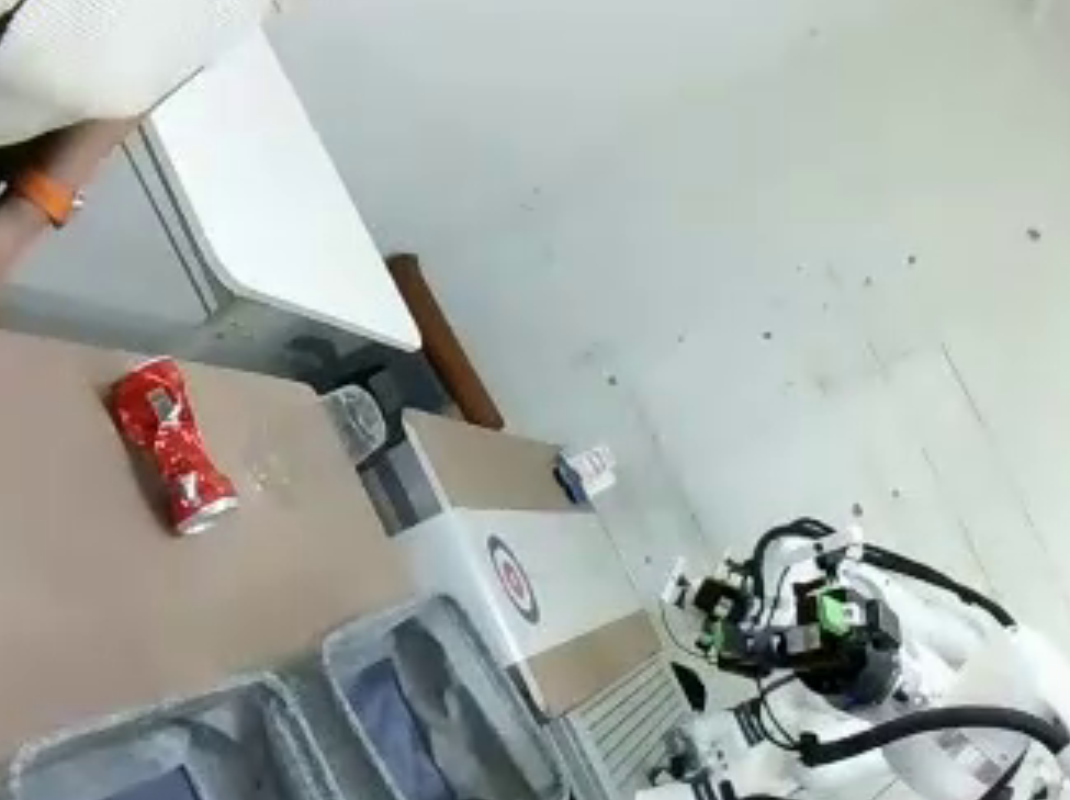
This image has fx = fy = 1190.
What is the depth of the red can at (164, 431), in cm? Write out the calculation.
Real size ≈ 12.7 cm
Edges: (135, 366), (206, 526)
Apparent size = sqrt((206 - 135)^2 + (526 - 366)^2) = 175 px
Distance = focal length * real size / apparent size = 1190 * 12.7 / 175 = 86.4 cm
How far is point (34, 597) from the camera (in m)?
0.676
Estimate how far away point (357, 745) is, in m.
0.800
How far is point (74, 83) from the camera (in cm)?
69.1
